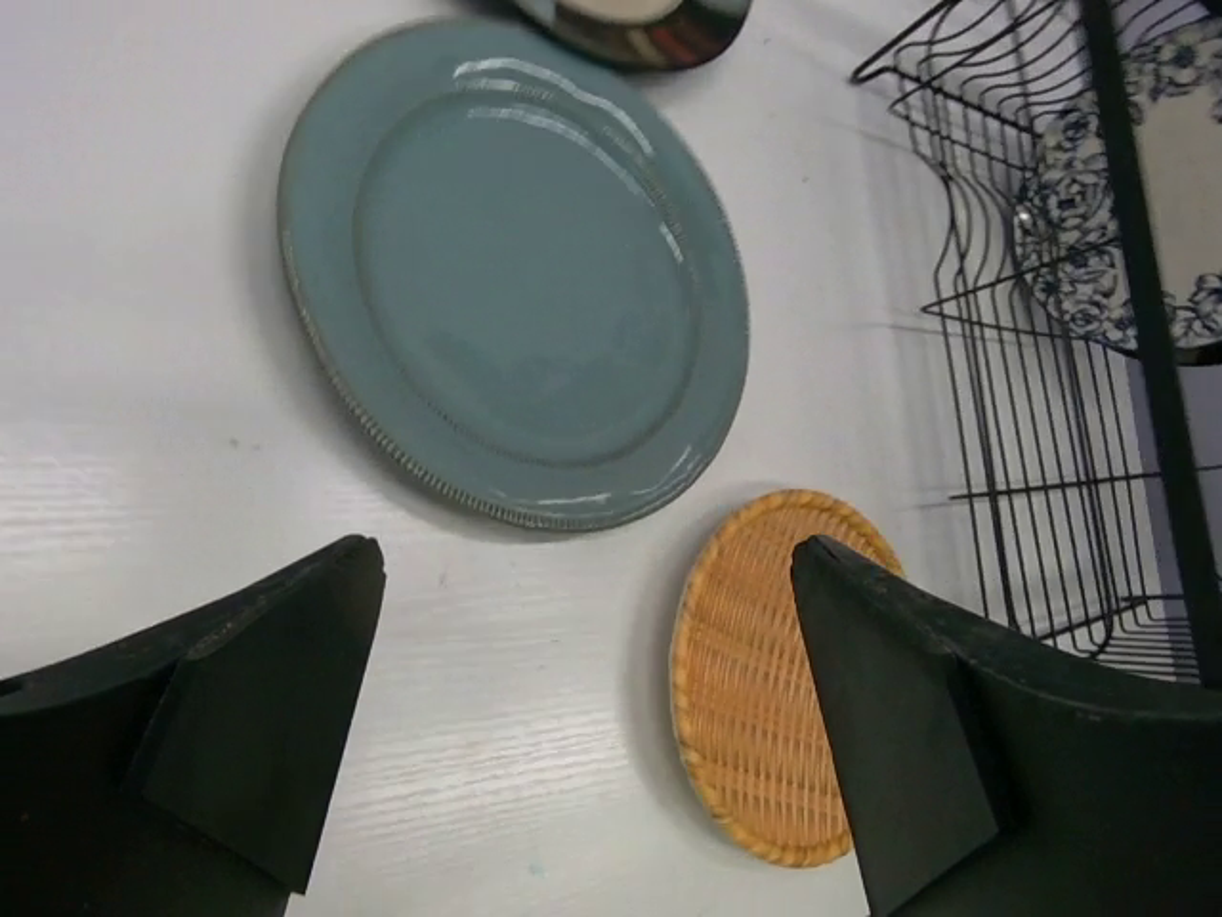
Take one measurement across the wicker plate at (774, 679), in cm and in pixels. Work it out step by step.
True size ≈ 16.7 cm
Edges: (742, 847), (808, 490)
Apparent size = √((808 - 742)² + (847 - 490)²) = 363 px
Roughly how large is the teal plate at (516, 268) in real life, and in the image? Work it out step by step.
True size ≈ 21.7 cm
Edges: (370, 43), (661, 508)
Apparent size = √((661 - 370)² + (508 - 43)²) = 549 px
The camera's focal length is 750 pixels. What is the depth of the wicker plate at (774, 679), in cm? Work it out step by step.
Distance from the camera = focal length × true size / apparent size = 750 × 16.7 / 363 = 34.5 cm
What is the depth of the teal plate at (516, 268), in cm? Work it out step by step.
Distance from the camera = focal length × true size / apparent size = 750 × 21.7 / 549 = 29.6 cm
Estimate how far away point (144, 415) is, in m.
0.23
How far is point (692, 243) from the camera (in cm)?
37.0
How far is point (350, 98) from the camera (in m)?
0.27
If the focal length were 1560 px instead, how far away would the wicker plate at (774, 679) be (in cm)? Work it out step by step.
Distance from the camera = focal length × true size / apparent size = 1560 × 16.7 / 363 = 71.8 cm
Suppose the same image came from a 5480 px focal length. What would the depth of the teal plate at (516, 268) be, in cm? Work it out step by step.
Distance from the camera = focal length × true size / apparent size = 5480 × 21.7 / 549 = 216.6 cm
